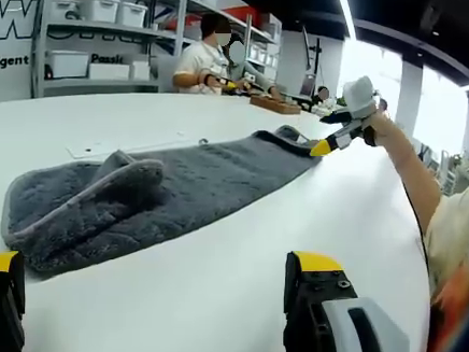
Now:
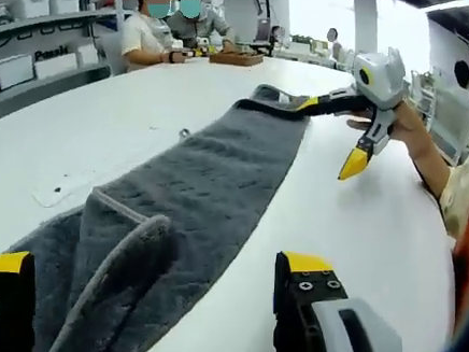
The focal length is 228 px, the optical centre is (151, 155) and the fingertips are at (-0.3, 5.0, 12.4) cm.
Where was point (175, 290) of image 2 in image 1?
[154, 221]
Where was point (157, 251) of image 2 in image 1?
[149, 193]
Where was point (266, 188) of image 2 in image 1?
[253, 189]
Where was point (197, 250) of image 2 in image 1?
[181, 205]
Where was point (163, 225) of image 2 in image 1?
[161, 169]
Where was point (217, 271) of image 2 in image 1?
[193, 223]
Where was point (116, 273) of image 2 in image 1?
[116, 187]
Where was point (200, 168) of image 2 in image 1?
[206, 163]
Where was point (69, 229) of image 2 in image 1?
[89, 172]
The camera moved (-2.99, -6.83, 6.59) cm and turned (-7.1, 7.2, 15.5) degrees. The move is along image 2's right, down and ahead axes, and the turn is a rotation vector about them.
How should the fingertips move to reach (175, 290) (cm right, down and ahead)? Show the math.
Match in image 1: (154, 221)
Lens distortion: too large to triangulate
Depth ≈ 15.8 cm
Right of the camera ≈ 1.9 cm
Down from the camera ≈ 10.7 cm
Offset = (right, down, depth) - fingertips = (1.9, 10.7, 15.8) - (-0.3, 5.0, 12.4) = (2.2, 5.7, 3.4) cm
Would the fingertips close on that exact spot? no
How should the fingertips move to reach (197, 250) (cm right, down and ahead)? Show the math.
Match in image 1: (181, 205)
Lens distortion: too large to triangulate
Depth ≈ 19.1 cm
Right of the camera ≈ 4.1 cm
Down from the camera ≈ 8.6 cm
Offset = (right, down, depth) - fingertips = (4.1, 8.6, 19.1) - (-0.3, 5.0, 12.4) = (4.4, 3.6, 6.7) cm
Would the fingertips close on that exact spot? no
